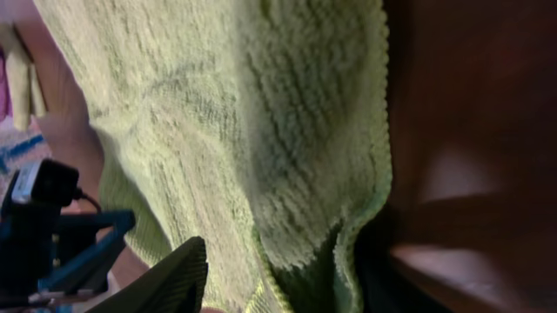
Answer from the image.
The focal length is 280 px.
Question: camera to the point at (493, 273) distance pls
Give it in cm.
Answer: roughly 6.5 cm

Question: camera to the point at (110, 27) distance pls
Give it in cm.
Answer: roughly 15.9 cm

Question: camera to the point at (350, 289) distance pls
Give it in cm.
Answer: roughly 8.1 cm

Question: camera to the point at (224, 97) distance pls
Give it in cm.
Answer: roughly 10.8 cm

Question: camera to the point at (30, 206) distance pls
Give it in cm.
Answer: roughly 24.8 cm

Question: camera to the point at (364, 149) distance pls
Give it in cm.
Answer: roughly 7.6 cm

